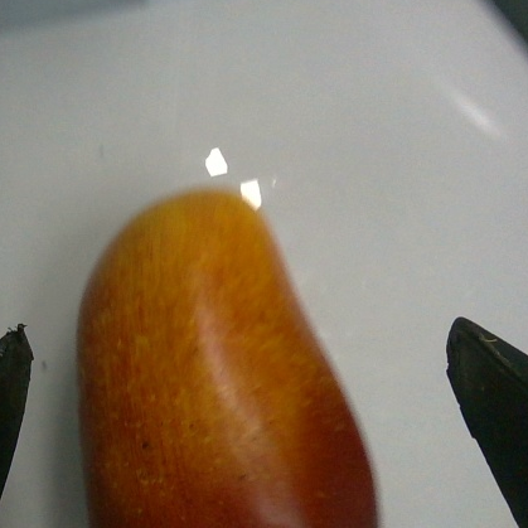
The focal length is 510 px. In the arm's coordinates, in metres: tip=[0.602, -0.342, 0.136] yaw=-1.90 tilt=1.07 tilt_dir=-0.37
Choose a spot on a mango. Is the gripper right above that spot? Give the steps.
Mango: at (217, 378)
Where the gripper would land: (232, 356)
Error right in the image ~ -0.003 m
Error up in the image ~ -0.004 m
Image right, in the arm's axes = (cos(yaw), sin(yaw)) = (cos(-1.90), sin(-1.90)) = (-0.323, -0.946)
Image up, in the arm's axes = (-sin(yaw), cos(yaw)) = (0.946, -0.323)
Move = error right * image right + error up * image up = -0.003 * (-0.323, -0.946) + (-0.004) * (0.946, -0.323) = (-0.003, 0.004) m
New position = tip + move = (0.602, -0.342) + (-0.003, 0.004) = (0.599, -0.338) m
Length of the move = sqrt((-0.003)**2 + 0.004**2) = 0.005 m
Lined up (within 0.02 m)? 0.005 < 0.02, so yes
